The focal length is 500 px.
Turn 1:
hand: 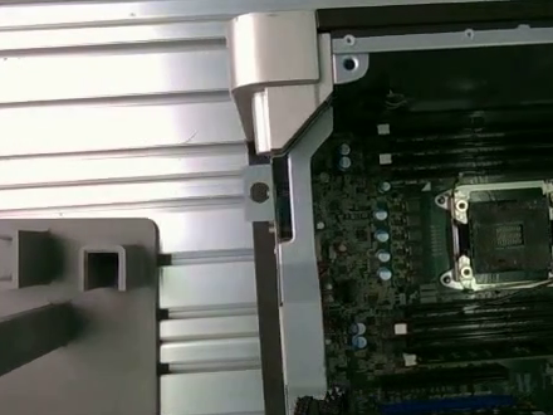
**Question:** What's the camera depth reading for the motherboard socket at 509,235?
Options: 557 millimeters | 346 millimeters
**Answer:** 346 millimeters

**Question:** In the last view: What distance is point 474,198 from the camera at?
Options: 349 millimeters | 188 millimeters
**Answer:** 349 millimeters

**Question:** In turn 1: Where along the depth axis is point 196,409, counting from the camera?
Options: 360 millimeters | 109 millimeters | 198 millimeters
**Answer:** 360 millimeters

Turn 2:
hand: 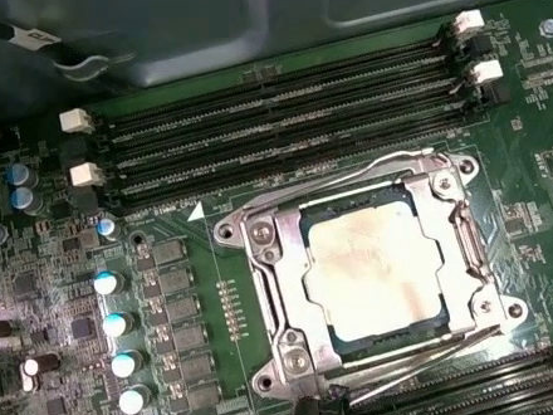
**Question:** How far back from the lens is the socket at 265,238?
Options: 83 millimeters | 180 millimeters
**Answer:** 180 millimeters

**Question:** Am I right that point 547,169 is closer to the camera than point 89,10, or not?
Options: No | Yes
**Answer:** No

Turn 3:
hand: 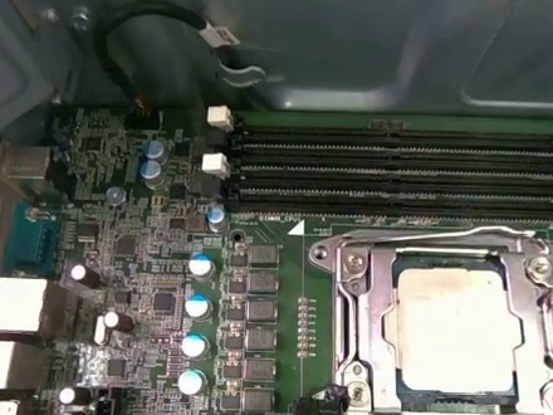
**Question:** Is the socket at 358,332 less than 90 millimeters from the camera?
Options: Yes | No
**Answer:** No

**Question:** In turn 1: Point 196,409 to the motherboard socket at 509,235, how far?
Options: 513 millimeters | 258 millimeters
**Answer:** 258 millimeters

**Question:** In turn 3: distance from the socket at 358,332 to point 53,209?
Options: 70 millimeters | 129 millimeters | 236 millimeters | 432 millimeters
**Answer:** 129 millimeters

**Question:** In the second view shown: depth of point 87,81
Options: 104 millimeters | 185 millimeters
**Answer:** 185 millimeters

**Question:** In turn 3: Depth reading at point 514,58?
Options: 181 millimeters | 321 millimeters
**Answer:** 181 millimeters

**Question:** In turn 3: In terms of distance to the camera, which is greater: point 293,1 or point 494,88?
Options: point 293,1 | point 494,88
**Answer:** point 494,88

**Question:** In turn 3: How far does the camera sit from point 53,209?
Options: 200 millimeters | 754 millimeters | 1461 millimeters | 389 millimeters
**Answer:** 200 millimeters

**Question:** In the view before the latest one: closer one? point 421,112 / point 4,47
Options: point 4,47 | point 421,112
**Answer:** point 4,47

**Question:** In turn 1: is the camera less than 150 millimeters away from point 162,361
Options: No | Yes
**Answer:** No

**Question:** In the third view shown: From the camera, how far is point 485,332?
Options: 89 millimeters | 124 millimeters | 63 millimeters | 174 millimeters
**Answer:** 174 millimeters

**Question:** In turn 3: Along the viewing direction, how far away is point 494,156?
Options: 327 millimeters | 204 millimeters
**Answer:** 204 millimeters

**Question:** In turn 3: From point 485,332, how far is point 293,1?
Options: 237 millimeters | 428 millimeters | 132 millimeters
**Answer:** 132 millimeters

